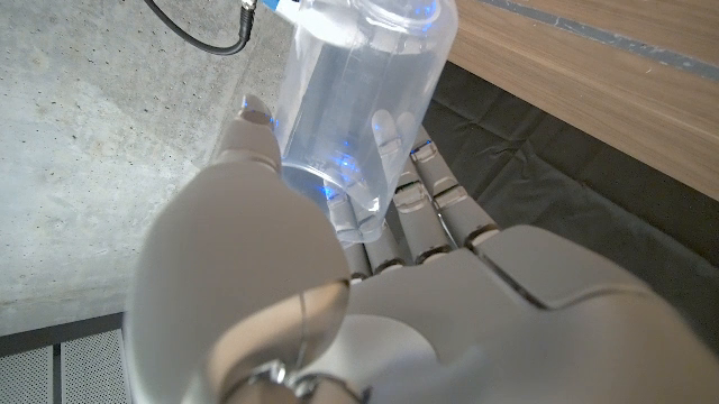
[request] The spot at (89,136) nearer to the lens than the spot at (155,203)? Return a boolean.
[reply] True
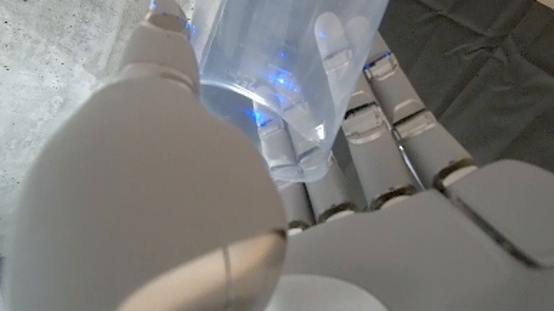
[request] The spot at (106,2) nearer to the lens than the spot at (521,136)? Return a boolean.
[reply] False
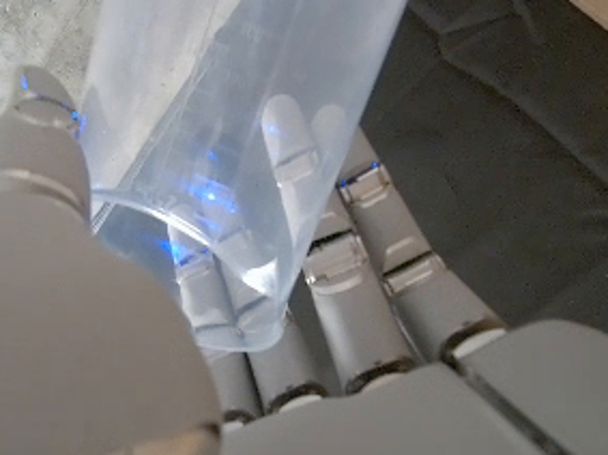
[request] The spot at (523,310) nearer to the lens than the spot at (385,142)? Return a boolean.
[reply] True
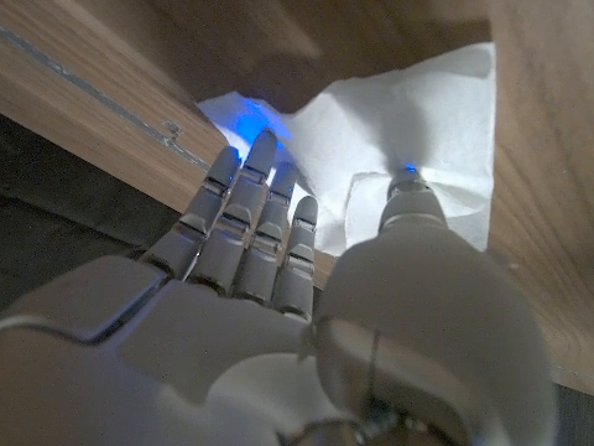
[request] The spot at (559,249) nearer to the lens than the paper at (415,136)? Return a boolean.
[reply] False
